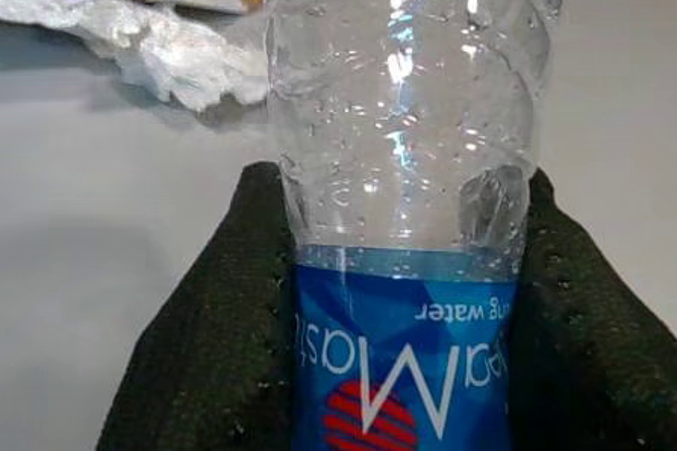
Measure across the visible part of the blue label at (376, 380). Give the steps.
Actual size ≈ 2.3 cm
Opposite edges: (297, 380), (506, 380)
Apparent size = 506 - 297 = 209 px
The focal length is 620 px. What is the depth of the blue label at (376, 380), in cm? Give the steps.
Depth = focal length · actual size / apparent size = 620 · 2.3 / 209 = 6.8 cm
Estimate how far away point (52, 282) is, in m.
0.164
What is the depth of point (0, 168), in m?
0.192
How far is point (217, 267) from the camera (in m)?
0.067
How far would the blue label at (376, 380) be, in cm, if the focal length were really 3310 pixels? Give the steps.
Depth = focal length · actual size / apparent size = 3310 · 2.3 / 209 = 36.4 cm
